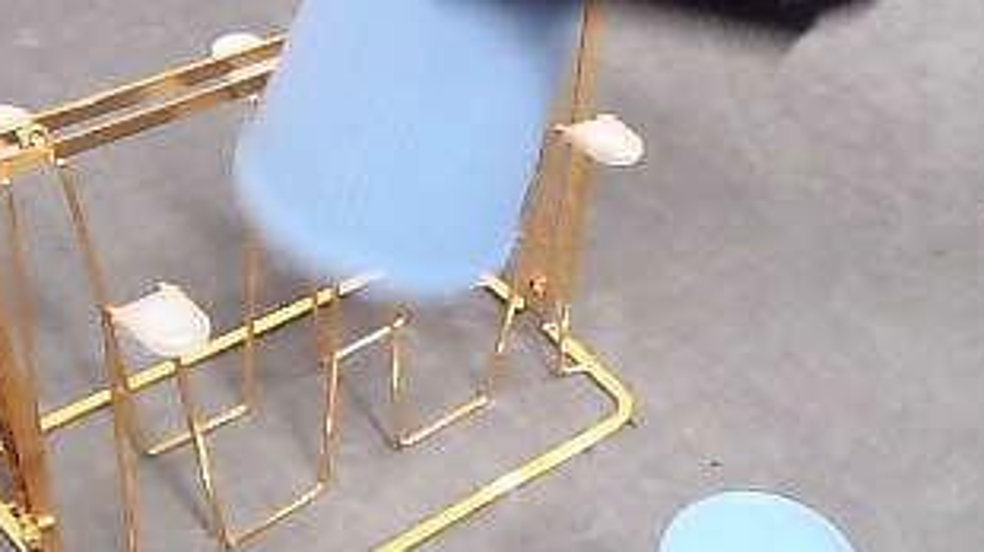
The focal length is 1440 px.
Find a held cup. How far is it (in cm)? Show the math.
Pixel: (401, 46)
Edge pixels: (301, 8), (555, 79)
Apparent span = √((555 − 301)² + (79 − 8)²) = 264 px
True span ≈ 5.9 cm
Depth = focal length × true span / apparent span = 1440 × 5.9 / 264 = 32.2 cm
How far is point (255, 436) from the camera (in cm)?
56.3
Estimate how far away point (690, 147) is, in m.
0.72
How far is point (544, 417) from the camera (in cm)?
59.0
